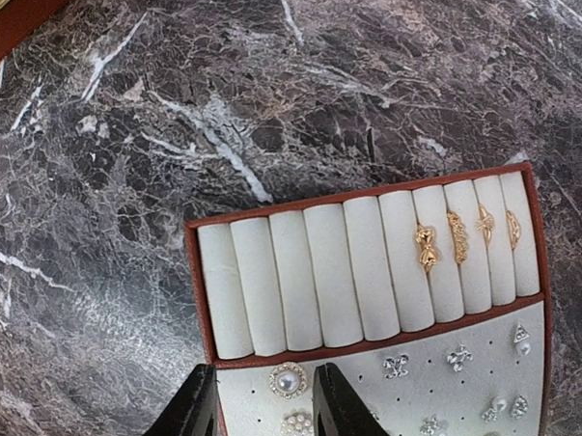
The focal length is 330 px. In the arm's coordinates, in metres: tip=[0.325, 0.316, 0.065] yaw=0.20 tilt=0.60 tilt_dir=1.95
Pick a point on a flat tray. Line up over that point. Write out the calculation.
Flat tray: pixel (203, 298)
Where the gripper would land: (275, 352)
Offset right in the image ≈ -0.030 m
Offset up in the image ≈ 0.021 m
Image right, in the arm's axes = (cos(yaw), sin(yaw)) = (cos(0.20), sin(0.20)) = (0.980, 0.199)
Image up, in the arm's axes = (-sin(yaw), cos(yaw)) = (-0.199, 0.980)
Move = offset right × image right + offset up × image up = -0.030 × (0.980, 0.199) + 0.021 × (-0.199, 0.980) = (-0.034, 0.015) m
New position = tip + move = (0.325, 0.316) + (-0.034, 0.015) = (0.291, 0.331) m
Distance to move = √((-0.034)² + 0.015²) = 0.037 m
Lined up to begin with (within 0.02 m)? 0.037 ≥ 0.02, so no
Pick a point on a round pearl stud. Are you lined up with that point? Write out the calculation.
Round pearl stud: pixel (290, 380)
Where the gripper would land: (275, 352)
Offset right in the image ≈ 0.006 m
Offset up in the image ≈ -0.011 m
Image right, in the arm's axes = (cos(yaw), sin(yaw)) = (cos(0.20), sin(0.20)) = (0.980, 0.199)
Image up, in the arm's axes = (-sin(yaw), cos(yaw)) = (-0.199, 0.980)
Move = offset right × image right + offset up × image up = 0.006 × (0.980, 0.199) + (-0.011) × (-0.199, 0.980) = (0.008, -0.010) m
New position = tip + move = (0.325, 0.316) + (0.008, -0.010) = (0.333, 0.306) m
Distance to move = √(0.008² + (-0.010)²) = 0.013 m
Lined up (within 0.02 m)? 0.013 < 0.02, so yes
